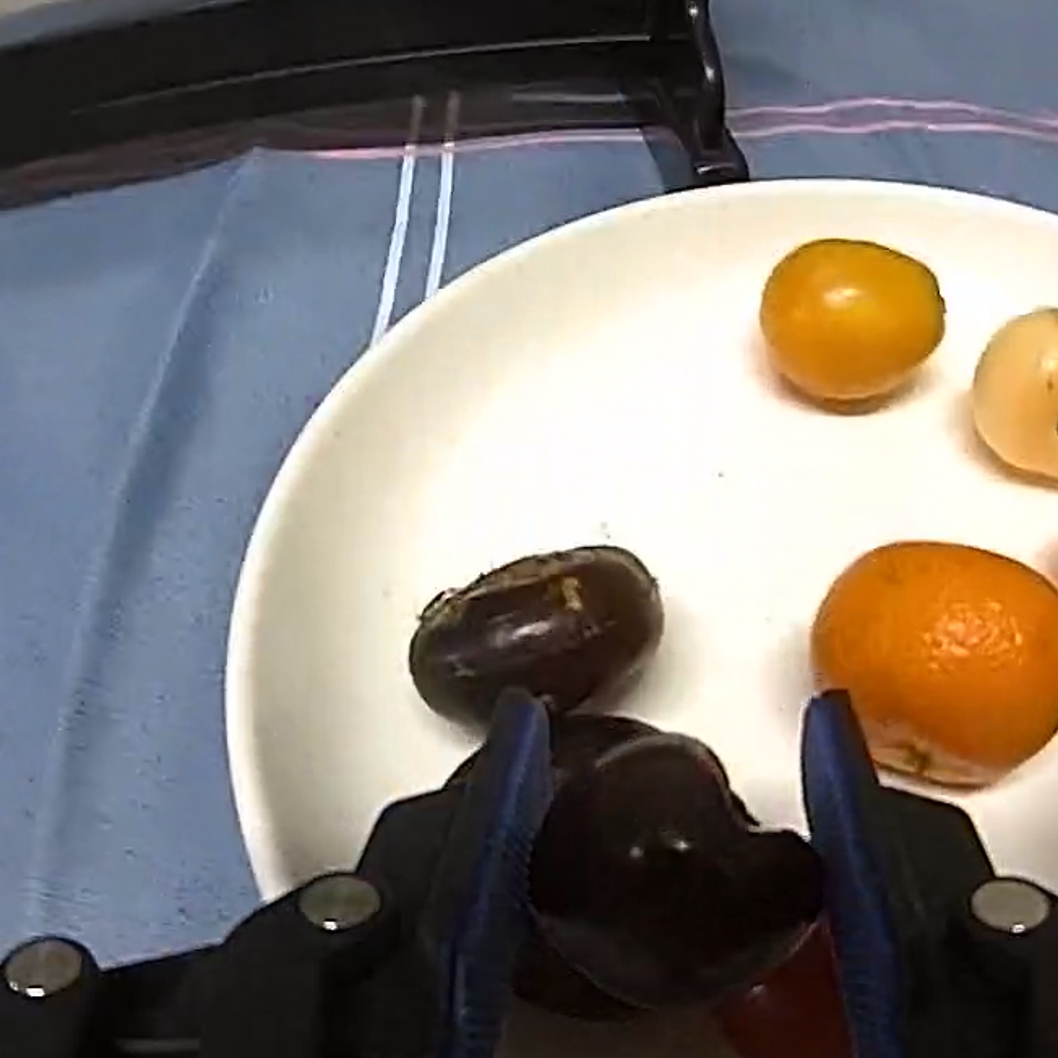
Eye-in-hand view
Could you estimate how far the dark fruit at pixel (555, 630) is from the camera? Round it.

Roughly 0.15 metres.

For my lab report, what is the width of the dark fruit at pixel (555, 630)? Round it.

Roughly 0.02 metres.

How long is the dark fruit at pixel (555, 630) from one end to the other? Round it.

Roughly 0.04 metres.

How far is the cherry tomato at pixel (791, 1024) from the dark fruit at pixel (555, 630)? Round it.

Roughly 0.07 metres.

